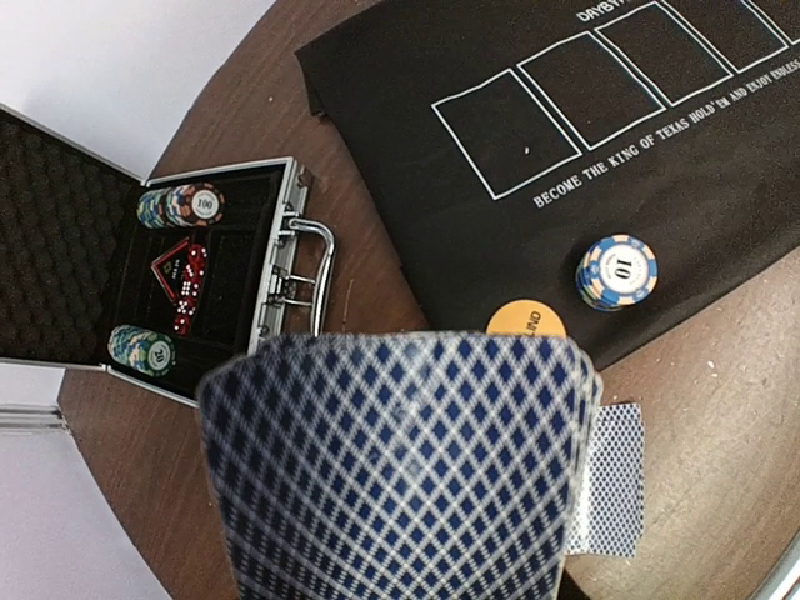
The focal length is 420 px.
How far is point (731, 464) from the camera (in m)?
0.195
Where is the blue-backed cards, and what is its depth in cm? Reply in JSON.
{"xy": [400, 463], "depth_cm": 4.8}
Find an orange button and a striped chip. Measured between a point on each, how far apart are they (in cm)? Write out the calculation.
Orange button: pixel (526, 319), depth ≈ 24.3 cm
Striped chip: pixel (615, 273), depth ≈ 21.5 cm
Offset in the image plane ≈ 5.2 cm
Depth offset = 24.3 − 21.5 = 2.8 cm
Distance = √(offset in the image plane² + depth offset²) = √(5.2² + 2.8²) = 5.9 cm
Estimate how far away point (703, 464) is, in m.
0.202
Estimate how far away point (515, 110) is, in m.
0.276
